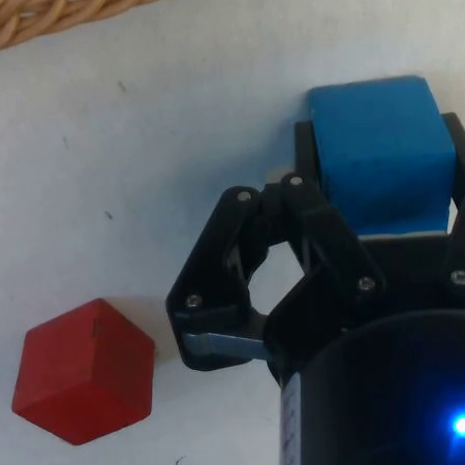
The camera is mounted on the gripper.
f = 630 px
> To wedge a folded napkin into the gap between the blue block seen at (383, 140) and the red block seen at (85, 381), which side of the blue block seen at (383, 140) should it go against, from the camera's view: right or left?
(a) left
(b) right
(a) left
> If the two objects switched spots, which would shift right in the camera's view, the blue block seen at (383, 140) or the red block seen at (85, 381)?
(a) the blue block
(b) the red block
(b) the red block
